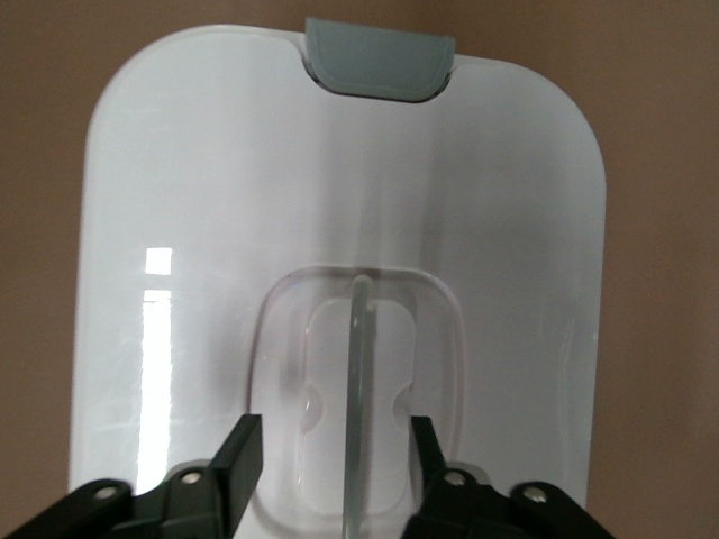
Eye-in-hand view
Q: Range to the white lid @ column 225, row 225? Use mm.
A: Looks like 193mm.
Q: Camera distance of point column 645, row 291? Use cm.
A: 36.5cm or so.
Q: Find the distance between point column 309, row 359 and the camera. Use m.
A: 0.202m.
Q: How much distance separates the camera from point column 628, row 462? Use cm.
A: The depth is 37.0cm.
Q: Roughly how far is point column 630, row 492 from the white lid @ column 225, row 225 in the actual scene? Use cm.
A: Just about 40.0cm.
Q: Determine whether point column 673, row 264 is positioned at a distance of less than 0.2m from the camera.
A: No.
